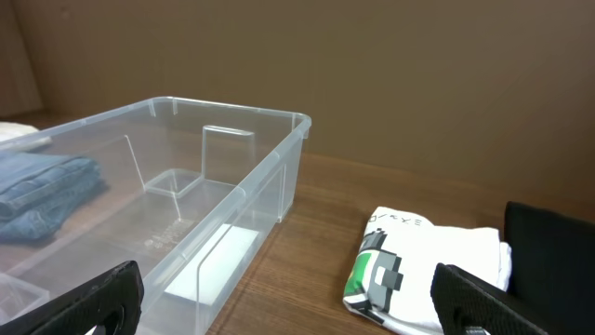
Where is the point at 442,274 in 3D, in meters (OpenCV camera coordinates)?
(0.045, 0.033, 0.090)

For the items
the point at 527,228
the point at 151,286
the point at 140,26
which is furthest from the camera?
the point at 140,26

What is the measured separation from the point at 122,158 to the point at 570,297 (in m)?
0.56

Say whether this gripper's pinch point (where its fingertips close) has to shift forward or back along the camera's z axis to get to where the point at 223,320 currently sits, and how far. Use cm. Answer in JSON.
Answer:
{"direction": "forward", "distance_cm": 19.0}

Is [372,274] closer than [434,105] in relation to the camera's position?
Yes

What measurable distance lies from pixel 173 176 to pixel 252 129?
17.3 centimetres

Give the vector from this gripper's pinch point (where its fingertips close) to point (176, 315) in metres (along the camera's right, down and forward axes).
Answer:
(-0.089, 0.078, 0.131)

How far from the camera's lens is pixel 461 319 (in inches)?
3.23

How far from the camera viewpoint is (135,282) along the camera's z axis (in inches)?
3.55

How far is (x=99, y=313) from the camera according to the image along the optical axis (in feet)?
0.24

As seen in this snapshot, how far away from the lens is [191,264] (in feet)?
0.70

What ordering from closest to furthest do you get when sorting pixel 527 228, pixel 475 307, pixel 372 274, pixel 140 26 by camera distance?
pixel 475 307 < pixel 372 274 < pixel 527 228 < pixel 140 26

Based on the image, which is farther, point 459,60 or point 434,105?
point 434,105

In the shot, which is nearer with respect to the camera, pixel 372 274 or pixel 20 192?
pixel 372 274

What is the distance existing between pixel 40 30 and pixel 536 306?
1.12 m

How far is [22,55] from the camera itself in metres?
0.82

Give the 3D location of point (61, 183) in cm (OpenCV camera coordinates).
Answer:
(-28.4, 2.1, 36.5)

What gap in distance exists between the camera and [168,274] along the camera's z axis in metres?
0.16

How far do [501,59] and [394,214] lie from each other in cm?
31.4

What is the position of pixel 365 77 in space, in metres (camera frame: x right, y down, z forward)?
(0.132, -0.165, 0.559)

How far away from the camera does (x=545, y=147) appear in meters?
0.51

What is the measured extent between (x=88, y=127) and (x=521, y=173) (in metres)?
0.69

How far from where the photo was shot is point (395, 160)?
608 mm

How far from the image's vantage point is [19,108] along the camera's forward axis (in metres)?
0.85

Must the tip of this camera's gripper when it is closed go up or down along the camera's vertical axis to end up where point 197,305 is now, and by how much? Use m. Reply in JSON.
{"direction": "down", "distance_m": 0.072}

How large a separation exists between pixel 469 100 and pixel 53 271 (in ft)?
2.10

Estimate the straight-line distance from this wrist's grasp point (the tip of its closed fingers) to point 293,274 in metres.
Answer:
0.26
